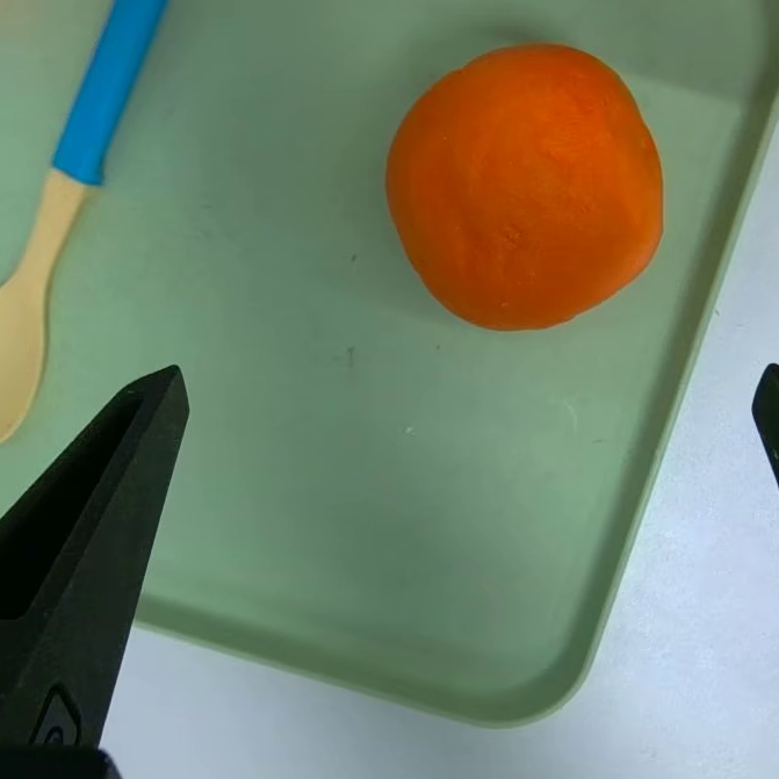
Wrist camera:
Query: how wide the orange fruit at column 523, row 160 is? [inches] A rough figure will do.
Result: 3
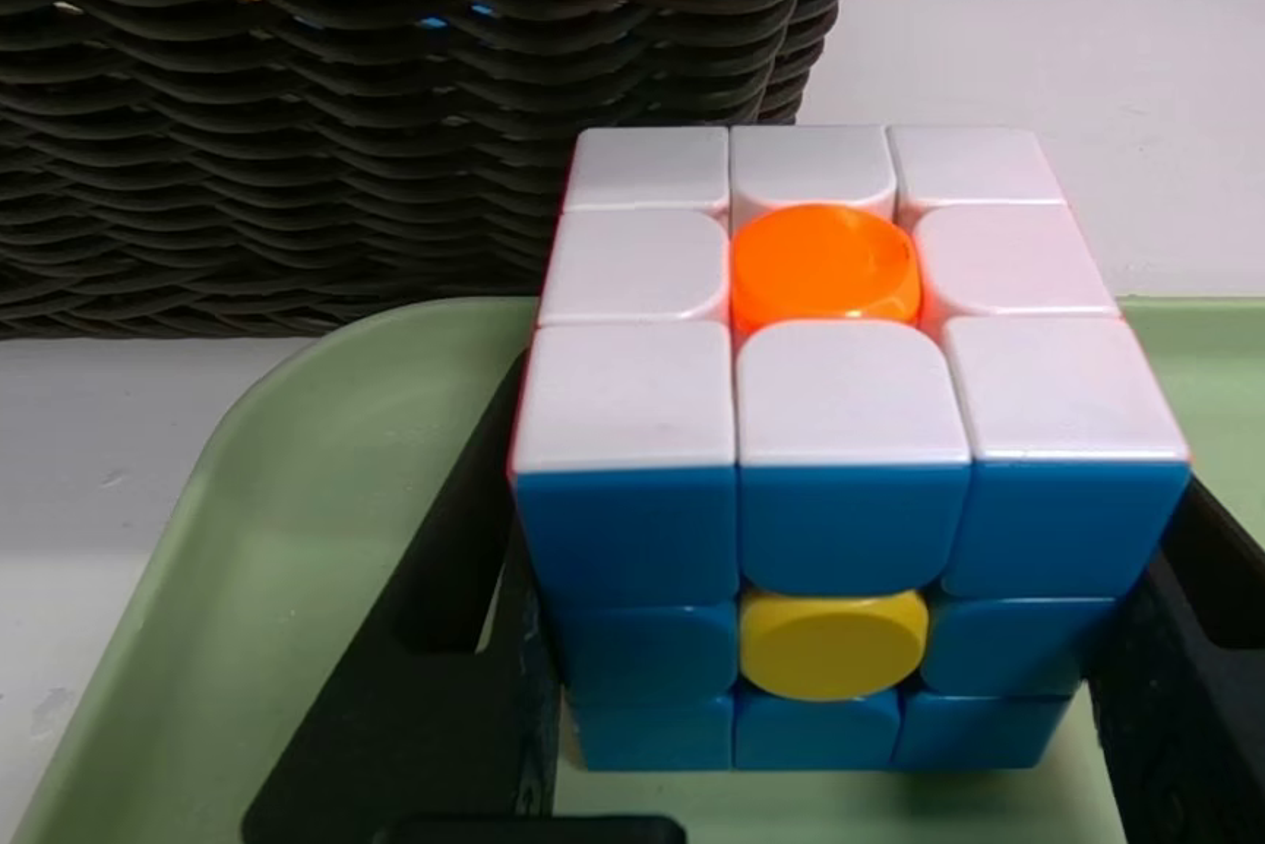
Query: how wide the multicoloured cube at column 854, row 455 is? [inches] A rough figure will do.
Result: 2
